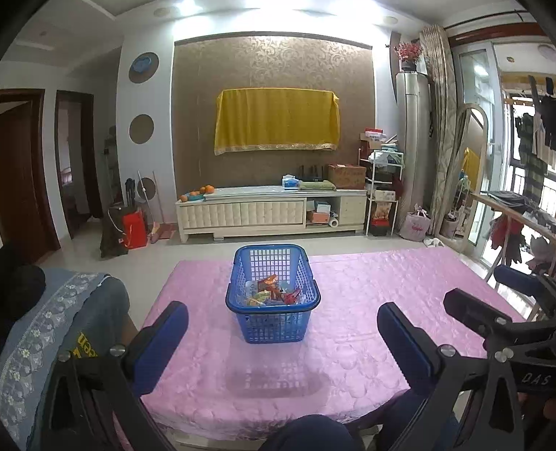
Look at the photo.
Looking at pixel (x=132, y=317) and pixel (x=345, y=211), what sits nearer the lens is pixel (x=132, y=317).
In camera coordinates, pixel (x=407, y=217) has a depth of 6.0 ft.
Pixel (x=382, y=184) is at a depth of 6.0 ft.
